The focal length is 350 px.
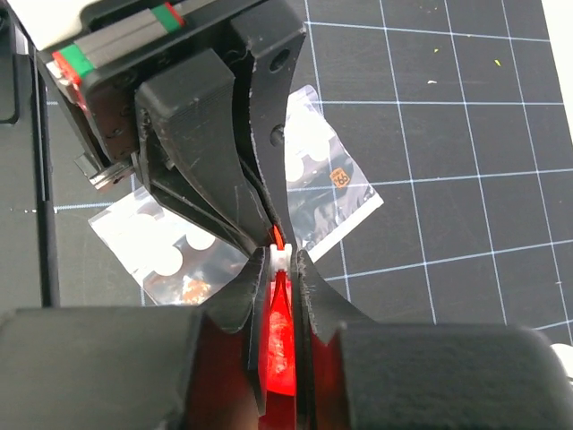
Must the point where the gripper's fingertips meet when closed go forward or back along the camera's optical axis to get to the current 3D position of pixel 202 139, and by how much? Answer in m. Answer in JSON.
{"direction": "back", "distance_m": 0.052}

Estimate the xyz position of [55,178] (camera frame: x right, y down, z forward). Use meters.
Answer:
(-0.221, -0.034, 0.331)

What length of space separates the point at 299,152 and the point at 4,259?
30.3 centimetres

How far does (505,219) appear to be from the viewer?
1.552 ft

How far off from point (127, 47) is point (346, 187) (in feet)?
1.154

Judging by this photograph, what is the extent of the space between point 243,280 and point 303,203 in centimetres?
29.7

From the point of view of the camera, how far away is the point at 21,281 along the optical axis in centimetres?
31.1

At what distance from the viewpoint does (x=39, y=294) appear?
0.314 metres

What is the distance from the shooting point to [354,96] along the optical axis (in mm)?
434

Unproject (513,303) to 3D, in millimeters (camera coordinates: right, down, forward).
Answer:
(298, 117, 458)

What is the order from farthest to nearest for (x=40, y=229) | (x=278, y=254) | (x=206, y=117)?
1. (x=40, y=229)
2. (x=278, y=254)
3. (x=206, y=117)

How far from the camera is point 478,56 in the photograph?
1.637ft

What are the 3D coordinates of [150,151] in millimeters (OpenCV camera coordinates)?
(-47, -22, 120)

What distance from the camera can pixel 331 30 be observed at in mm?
437

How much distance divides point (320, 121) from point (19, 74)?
30.7 centimetres

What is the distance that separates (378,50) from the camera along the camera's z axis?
452mm

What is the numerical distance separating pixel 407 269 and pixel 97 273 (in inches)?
13.33

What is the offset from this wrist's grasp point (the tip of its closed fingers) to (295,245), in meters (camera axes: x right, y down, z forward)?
(0.006, -0.004, 0.012)

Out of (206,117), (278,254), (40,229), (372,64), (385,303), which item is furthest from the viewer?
(372,64)

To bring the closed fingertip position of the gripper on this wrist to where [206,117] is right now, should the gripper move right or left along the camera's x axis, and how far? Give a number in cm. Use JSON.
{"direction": "left", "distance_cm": 1.9}

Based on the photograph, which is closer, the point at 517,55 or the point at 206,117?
the point at 206,117

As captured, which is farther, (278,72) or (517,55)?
(517,55)

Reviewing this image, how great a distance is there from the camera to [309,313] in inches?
3.09

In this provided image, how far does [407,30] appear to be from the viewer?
1.542 feet

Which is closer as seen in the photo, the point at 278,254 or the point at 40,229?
the point at 278,254

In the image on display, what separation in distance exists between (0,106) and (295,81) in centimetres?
29.5

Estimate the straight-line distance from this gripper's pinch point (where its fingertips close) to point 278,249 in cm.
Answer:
0.5
